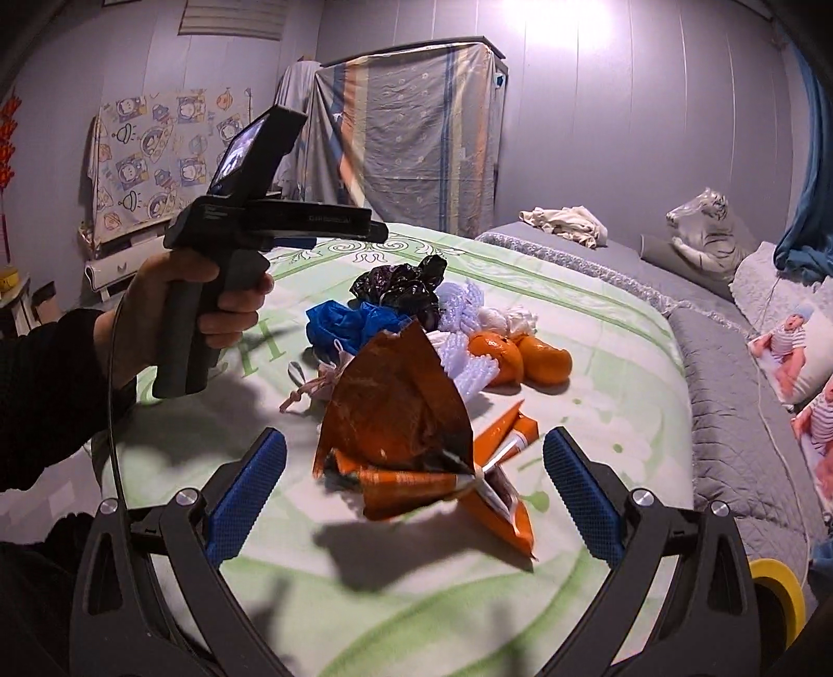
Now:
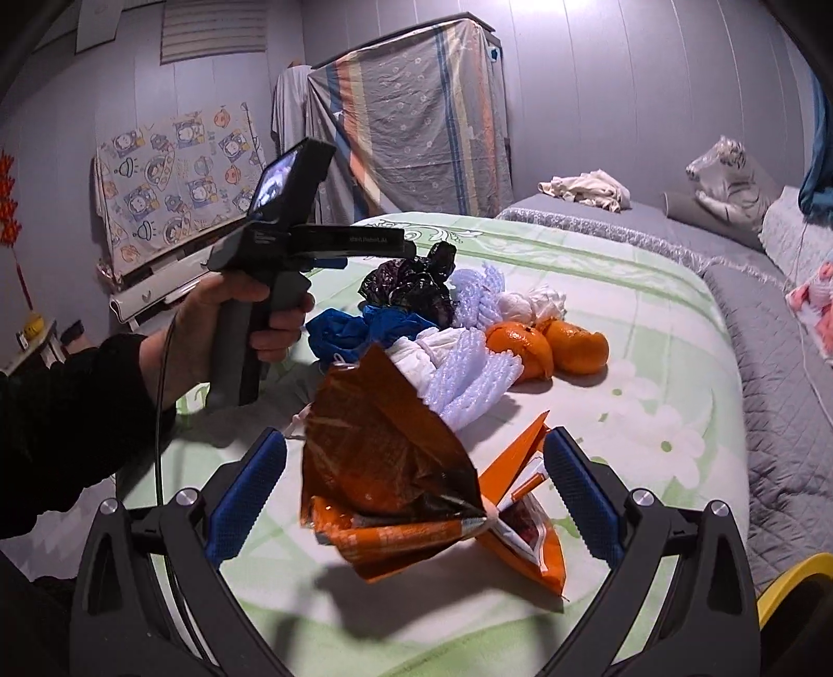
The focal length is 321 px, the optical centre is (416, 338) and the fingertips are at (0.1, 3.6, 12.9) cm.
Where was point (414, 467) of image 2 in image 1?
[423, 426]
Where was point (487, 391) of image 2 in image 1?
[468, 385]
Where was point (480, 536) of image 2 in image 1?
[465, 497]
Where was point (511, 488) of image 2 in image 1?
[492, 458]
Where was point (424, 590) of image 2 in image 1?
[414, 549]
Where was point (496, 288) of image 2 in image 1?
[477, 303]
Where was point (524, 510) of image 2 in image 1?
[498, 482]
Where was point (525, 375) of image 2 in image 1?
[499, 378]
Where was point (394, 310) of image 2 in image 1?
[386, 310]
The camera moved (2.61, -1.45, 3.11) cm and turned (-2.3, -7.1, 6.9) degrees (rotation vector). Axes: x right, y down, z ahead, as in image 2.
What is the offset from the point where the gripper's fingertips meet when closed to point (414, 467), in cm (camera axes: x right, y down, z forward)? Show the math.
Same point in image 1: (423, 426)
Lens distortion: small
Corrected for the turn = (423, 426) rotated by (2.3, 7.1, -6.9) degrees = (473, 409)
Disparity in x = 473 - 414 = 59 px
Pixels from centre = 473 - 416 = 57 px
Depth = (focal length × move right - pixels from centre × move ahead) / disparity = (321 × 2.61 - 57 × 3.11) / 59 = (837.81 - 177.27) / 59 = 660.54 / 59 = 11.2 cm
Right of the camera ≈ -0.1 cm
Down from the camera ≈ 4.8 cm
From the fingertips = (right, down, depth) - fingertips = (-0.1, 4.8, 11.2) - (0.1, 3.6, 12.9) = (-0.2, 1.2, -1.7) cm
Would the fingertips close on that exact spot? yes
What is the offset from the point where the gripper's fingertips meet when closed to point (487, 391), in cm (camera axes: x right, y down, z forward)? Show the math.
Same point in image 1: (468, 385)
Lens distortion: small
Corrected for the turn = (468, 385) rotated by (2.3, 7.1, -6.9) degrees = (514, 364)
Disparity in x = 514 - 487 = 27 px
Pixels from centre = 514 - 416 = 98 px
Depth = (focal length × move right - pixels from centre × move ahead) / disparity = (321 × 2.61 - 98 × 3.11) / 27 = (837.81 - 304.78) / 27 = 533.03 / 27 = 19.7 cm
Right of the camera = (x - centre x) × depth / focal length = (487 - 416) × 19.7 / 321 = 4.4 cm
Down from the camera = (y - centre y) × depth / focal length = (391 - 338) × 19.7 / 321 = 3.3 cm
From the fingertips = (right, down, depth) - fingertips = (4.4, 3.3, 19.7) - (0.1, 3.6, 12.9) = (4.3, -0.3, 6.8) cm
Would the fingertips close on that exact spot? no
